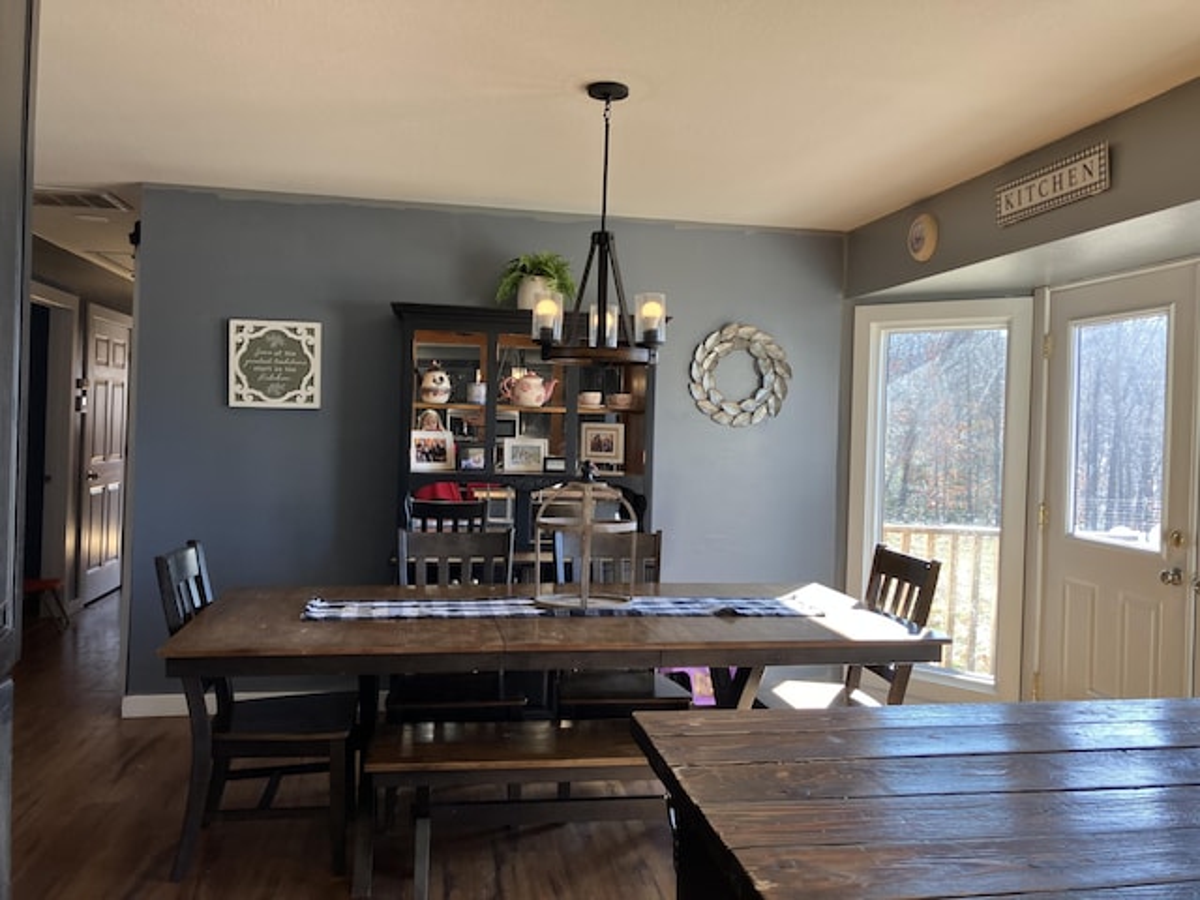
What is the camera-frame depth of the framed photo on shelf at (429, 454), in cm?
428.1
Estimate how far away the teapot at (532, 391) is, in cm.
430.1
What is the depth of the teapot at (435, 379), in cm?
422.7
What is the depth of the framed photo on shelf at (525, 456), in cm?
437.9
